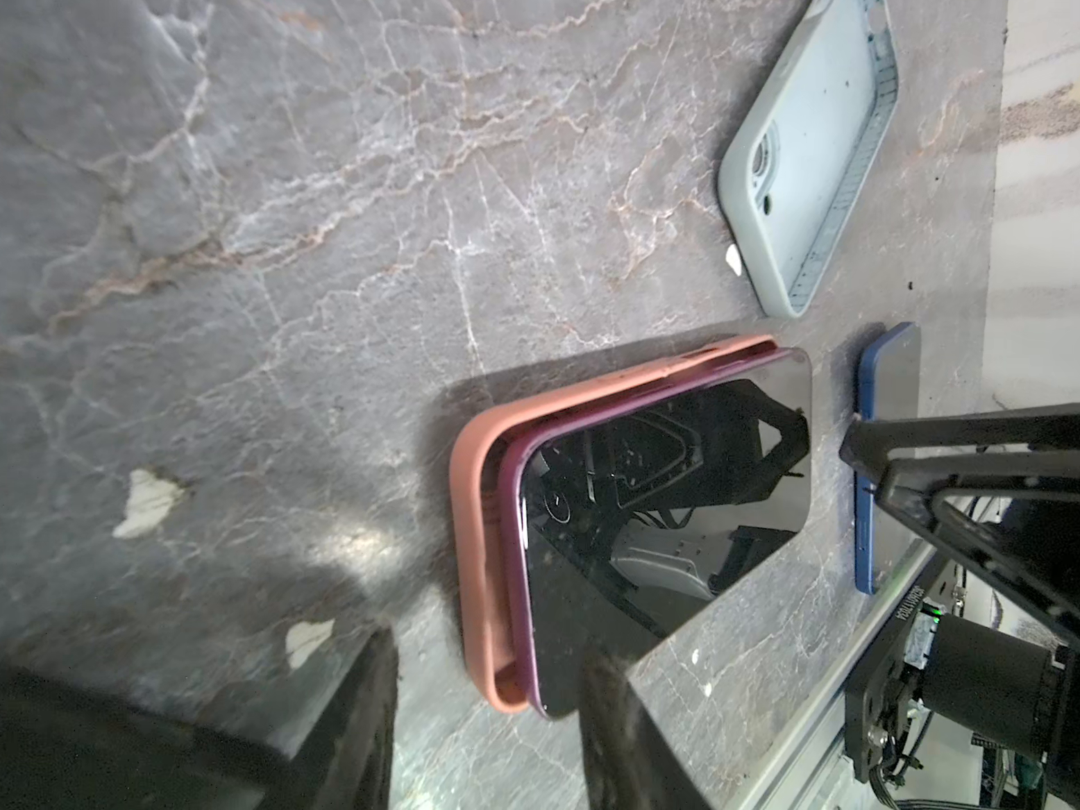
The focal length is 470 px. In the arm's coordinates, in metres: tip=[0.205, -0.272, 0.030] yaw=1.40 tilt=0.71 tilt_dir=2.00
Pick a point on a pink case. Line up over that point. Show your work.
Pink case: pixel (475, 527)
Where the gripper would land: (429, 605)
Gap right in the picture ≈ 0.007 m
Gap up in the picture ≈ 0.019 m
Picture right, in the arm's axes = (cos(yaw), sin(yaw)) = (cos(1.40), sin(1.40)) = (0.170, 0.985)
Picture up, in the arm's axes = (-sin(yaw), cos(yaw)) = (-0.985, 0.170)
Move = gap right × picture right + gap up × picture up = 0.007 × (0.170, 0.985) + 0.019 × (-0.985, 0.170) = (-0.018, 0.010) m
Target = tip + move = (0.205, -0.272) + (-0.018, 0.010) = (0.187, -0.262) m
Length of the move = √((-0.018)² + 0.010²) = 0.021 m
Already lined up (within 0.02 m)? 0.021 ≥ 0.02, so no
